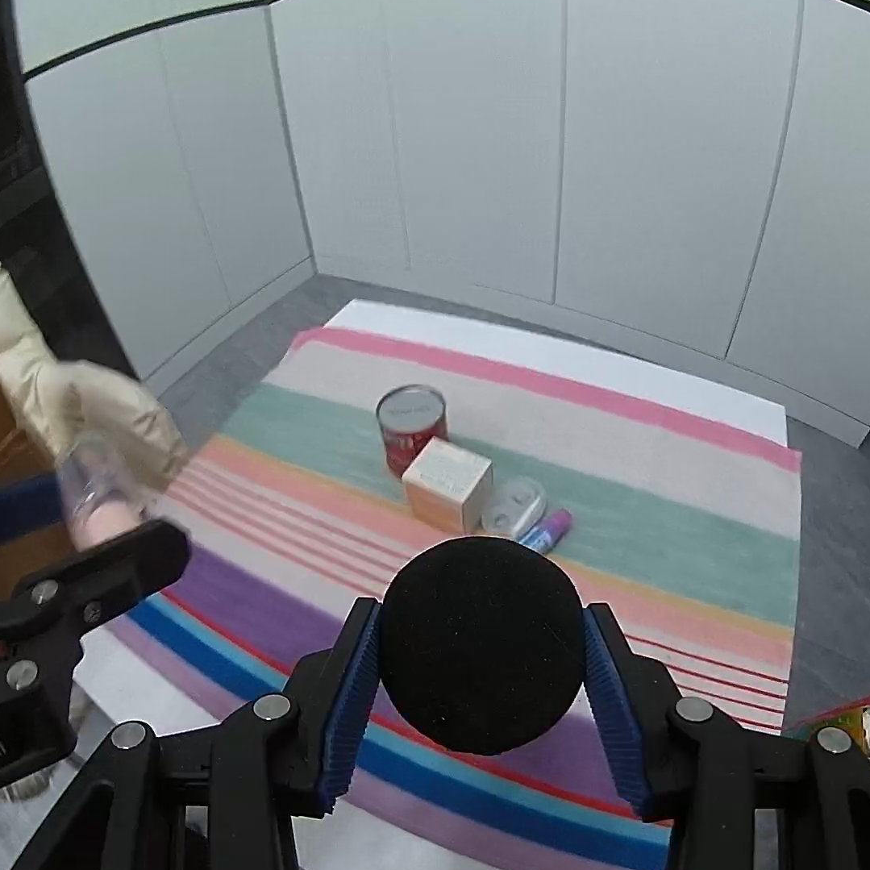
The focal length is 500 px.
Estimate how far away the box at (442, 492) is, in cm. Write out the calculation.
Actual size ≈ 6.2 cm
Opposite edges: (430, 523), (462, 448)
Apparent size = √((462 − 430)² + (523 − 448)²) = 82 px
Distance from the camera = focal length × actual size ÷ apparent size = 500 × 6.2 ÷ 82 = 37.8 cm
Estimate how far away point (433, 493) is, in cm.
34.8
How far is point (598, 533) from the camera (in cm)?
37.9
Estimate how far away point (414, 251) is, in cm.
135.3
